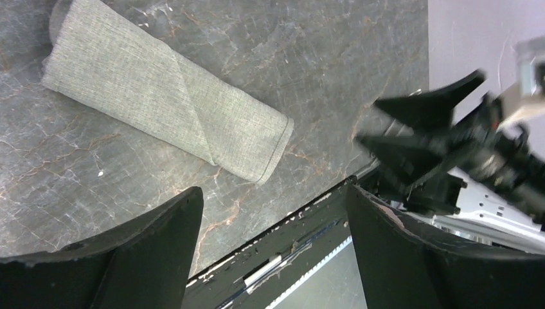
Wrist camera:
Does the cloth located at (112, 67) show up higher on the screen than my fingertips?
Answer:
yes
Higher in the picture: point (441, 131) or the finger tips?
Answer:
point (441, 131)
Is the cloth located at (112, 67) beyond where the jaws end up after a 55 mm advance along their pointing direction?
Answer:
yes
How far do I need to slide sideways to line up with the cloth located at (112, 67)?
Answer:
left 13.8 cm
